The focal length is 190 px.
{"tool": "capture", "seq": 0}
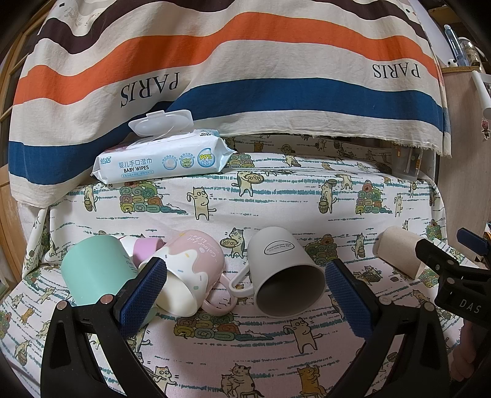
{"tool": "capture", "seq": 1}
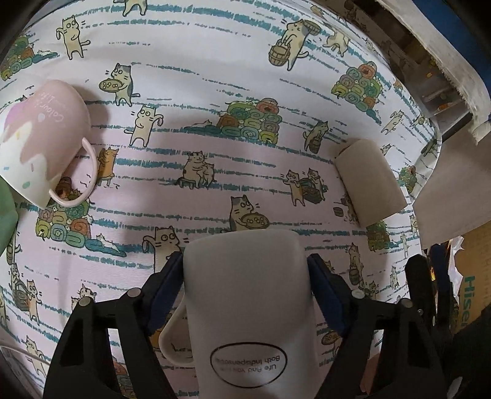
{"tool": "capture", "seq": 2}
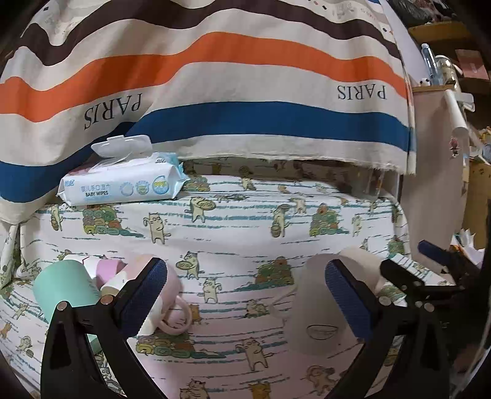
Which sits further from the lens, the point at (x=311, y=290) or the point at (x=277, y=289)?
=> the point at (x=277, y=289)
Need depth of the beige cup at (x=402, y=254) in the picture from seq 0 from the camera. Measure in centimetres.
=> 23.8 cm
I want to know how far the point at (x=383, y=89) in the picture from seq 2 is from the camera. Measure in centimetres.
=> 25.5 cm
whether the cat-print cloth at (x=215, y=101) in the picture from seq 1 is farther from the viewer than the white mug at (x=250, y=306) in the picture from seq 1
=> yes
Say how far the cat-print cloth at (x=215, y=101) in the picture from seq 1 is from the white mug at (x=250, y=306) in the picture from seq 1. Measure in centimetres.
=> 18.3 cm
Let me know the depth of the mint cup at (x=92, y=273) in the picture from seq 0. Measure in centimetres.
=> 12.3 cm
